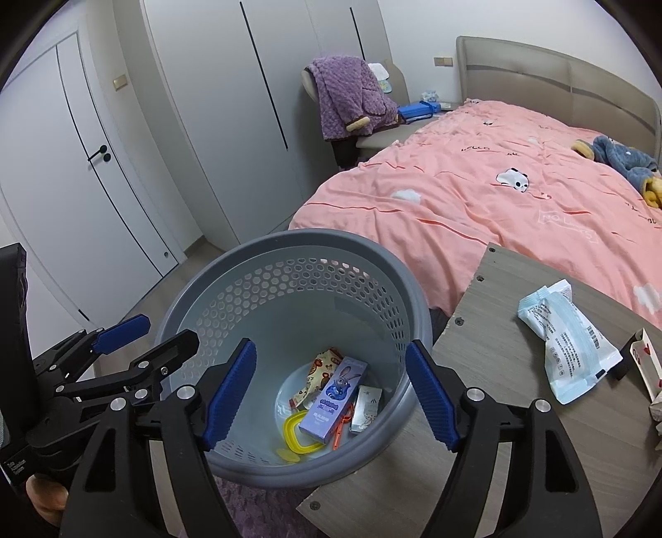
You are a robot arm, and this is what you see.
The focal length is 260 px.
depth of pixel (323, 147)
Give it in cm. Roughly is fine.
150 cm
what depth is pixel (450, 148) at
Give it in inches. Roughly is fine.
26 in
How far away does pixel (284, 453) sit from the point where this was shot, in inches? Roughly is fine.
12 in
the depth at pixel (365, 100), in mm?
1042 mm
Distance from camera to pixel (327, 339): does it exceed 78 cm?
No
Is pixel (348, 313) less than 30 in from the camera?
Yes
